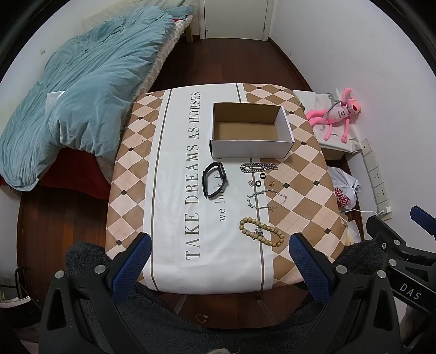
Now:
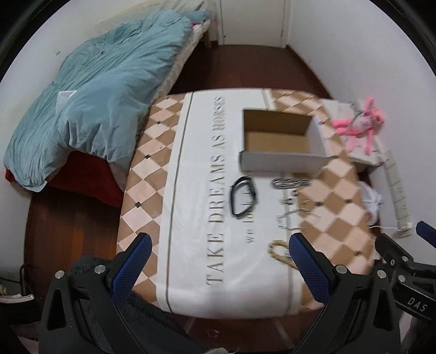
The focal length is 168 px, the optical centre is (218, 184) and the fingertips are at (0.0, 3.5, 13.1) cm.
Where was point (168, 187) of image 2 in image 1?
[150, 175]
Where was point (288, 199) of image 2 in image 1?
[256, 181]
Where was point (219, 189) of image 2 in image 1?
[193, 175]
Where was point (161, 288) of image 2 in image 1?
[146, 266]
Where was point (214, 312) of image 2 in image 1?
[196, 287]
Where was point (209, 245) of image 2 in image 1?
[187, 223]
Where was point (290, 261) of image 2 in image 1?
[260, 236]
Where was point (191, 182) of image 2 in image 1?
[170, 170]
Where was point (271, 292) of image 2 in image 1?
[245, 266]
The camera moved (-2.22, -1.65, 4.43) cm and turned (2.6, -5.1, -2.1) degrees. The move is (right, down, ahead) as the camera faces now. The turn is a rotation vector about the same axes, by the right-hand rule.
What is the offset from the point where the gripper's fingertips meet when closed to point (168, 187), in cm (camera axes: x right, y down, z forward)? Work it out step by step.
Same point in image 1: (150, 175)
Lens distortion: small
With the camera's turn undone = (150, 175) rotated by (-2.6, 5.1, 2.1) degrees = (167, 181)
Parallax in y = 181 − 187 = -6 px, too small to triangulate
Depth ≈ 34.8 cm
Right of the camera ≈ -10.7 cm
Down from the camera ≈ 0.5 cm
From the fingertips = (right, down, depth) − fingertips = (-10.7, 0.5, 34.8) − (0.0, 3.5, 13.1) = (-10.7, -3.0, 21.7) cm
If I closed now, would that point be between the fingertips? no
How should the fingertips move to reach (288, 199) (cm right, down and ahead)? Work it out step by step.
Same point in image 1: (256, 181)
Lens distortion: too large to triangulate
Depth ≈ 31.8 cm
Right of the camera ≈ 14.0 cm
Down from the camera ≈ 3.0 cm
From the fingertips = (right, down, depth) − fingertips = (14.0, 3.0, 31.8) − (0.0, 3.5, 13.1) = (14.0, -0.5, 18.7) cm
If I closed now, would that point be between the fingertips? no
